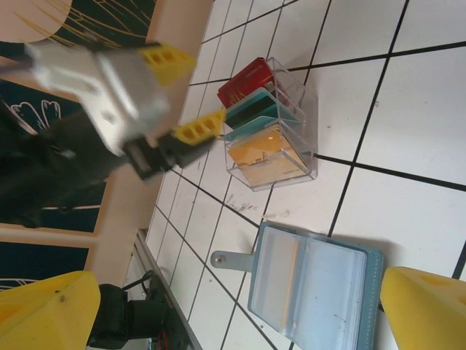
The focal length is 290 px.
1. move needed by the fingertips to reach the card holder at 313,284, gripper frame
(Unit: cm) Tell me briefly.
About 6.9 centimetres right, 12.5 centimetres down and 11.7 centimetres forward.
